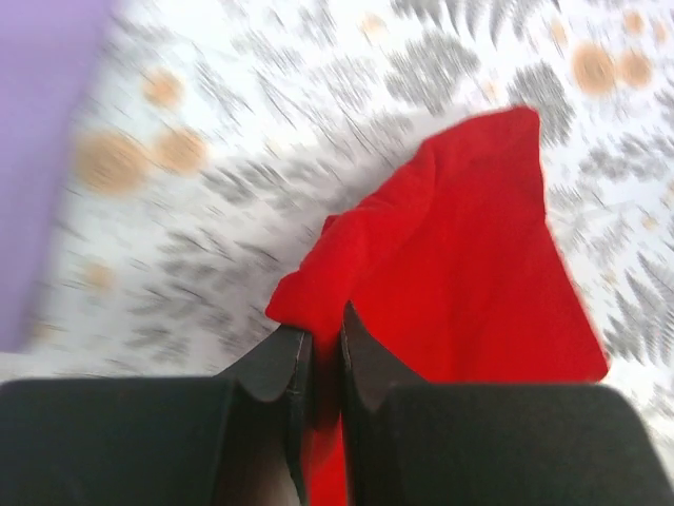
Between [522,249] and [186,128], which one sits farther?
[522,249]

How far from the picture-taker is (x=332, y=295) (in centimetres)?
11.7

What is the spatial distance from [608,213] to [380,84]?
20.5 centimetres

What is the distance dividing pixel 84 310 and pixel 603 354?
346mm

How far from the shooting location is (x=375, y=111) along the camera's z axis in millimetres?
278

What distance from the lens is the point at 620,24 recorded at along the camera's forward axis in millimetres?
326

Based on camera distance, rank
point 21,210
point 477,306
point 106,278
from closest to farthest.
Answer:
point 21,210 → point 106,278 → point 477,306

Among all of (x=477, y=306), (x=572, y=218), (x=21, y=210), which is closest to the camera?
(x=21, y=210)

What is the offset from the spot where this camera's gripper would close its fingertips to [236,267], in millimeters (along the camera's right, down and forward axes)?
(-56, -12, 107)

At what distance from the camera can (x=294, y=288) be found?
0.116 metres

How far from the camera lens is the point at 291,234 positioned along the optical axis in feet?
0.866

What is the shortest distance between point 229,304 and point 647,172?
0.341 metres

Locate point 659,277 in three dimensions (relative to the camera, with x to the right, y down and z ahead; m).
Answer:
(0.267, 0.017, 0.329)

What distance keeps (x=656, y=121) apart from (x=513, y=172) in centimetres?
15.9

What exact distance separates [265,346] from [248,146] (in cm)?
19.0

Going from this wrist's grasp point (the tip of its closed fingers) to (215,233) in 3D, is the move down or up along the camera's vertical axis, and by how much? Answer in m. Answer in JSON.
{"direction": "up", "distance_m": 0.032}

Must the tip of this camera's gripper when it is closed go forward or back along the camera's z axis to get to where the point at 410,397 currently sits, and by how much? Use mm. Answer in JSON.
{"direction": "back", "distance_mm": 112}

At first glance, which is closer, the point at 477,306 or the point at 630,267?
the point at 477,306

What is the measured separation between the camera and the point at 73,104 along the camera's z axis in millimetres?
219

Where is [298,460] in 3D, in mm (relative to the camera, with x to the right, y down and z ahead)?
(-6, 39, 78)

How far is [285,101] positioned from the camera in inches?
10.44

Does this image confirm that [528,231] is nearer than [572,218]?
Yes

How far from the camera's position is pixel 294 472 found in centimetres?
7.7

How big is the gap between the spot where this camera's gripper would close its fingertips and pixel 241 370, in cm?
7.0

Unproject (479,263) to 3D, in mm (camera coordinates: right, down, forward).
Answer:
(99, 4, 272)

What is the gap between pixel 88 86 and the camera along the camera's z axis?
239mm
